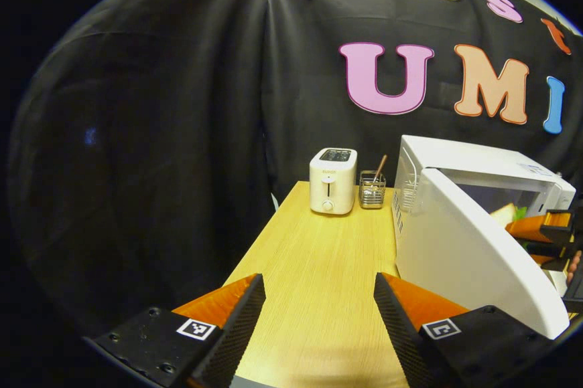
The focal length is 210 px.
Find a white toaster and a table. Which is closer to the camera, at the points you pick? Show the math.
White toaster: pixel (332, 190), depth: about 55.3 cm
Table: pixel (321, 260), depth: about 42.3 cm
Comparison: 42.3 < 55.3
Closer: table
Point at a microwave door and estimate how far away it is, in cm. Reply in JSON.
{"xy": [475, 254], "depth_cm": 16.5}
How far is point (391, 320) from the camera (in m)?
0.093
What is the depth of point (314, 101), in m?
0.698
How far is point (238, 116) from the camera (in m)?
0.624
